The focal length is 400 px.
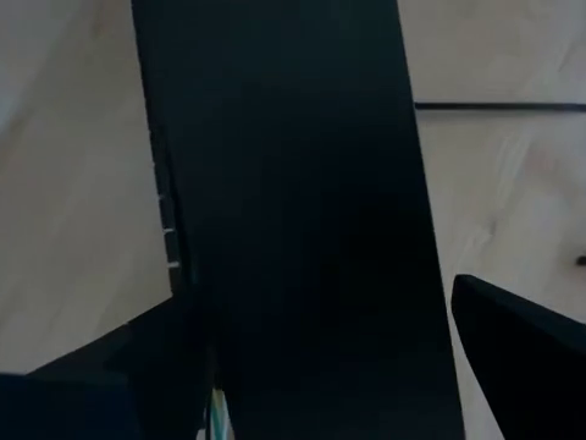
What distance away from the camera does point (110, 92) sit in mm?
206

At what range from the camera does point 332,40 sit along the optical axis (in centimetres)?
9.2

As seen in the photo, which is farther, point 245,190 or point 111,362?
point 245,190

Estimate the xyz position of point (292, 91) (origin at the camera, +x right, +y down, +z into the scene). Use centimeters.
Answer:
(0.0, -3.0, 9.2)

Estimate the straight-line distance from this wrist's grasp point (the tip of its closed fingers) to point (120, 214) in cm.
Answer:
13.7

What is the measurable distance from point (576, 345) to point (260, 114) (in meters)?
0.08

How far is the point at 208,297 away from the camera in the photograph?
0.294 ft

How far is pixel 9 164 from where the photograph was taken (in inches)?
7.66

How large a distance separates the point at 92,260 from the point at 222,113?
140 millimetres

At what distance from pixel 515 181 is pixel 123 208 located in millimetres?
224

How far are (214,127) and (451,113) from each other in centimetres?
18.8

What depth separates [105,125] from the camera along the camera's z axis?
20.4 cm

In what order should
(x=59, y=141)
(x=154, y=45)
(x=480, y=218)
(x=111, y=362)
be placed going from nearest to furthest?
1. (x=111, y=362)
2. (x=154, y=45)
3. (x=59, y=141)
4. (x=480, y=218)

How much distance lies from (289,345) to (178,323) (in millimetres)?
28

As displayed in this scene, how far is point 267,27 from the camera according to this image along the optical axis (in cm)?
9.1

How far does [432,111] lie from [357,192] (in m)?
0.17

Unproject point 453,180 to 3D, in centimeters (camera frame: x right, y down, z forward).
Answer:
(9.4, -2.3, 23.2)

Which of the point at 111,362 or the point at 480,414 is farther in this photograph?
the point at 480,414

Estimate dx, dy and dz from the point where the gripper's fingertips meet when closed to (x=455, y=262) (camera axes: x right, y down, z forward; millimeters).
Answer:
(80, 5, 117)

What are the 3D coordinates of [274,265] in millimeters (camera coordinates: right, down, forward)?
(-4, 10, 92)

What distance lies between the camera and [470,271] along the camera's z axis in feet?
0.74

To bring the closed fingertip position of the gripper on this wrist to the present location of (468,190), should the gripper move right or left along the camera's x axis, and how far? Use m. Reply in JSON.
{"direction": "right", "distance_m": 0.090}

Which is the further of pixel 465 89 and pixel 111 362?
pixel 465 89

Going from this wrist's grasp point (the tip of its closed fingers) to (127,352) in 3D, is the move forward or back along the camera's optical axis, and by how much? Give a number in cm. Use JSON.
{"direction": "back", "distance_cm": 4.4}

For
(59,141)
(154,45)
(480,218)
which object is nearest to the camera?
(154,45)

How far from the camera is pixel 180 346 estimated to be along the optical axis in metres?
0.07

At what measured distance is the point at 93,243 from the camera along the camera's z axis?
197mm
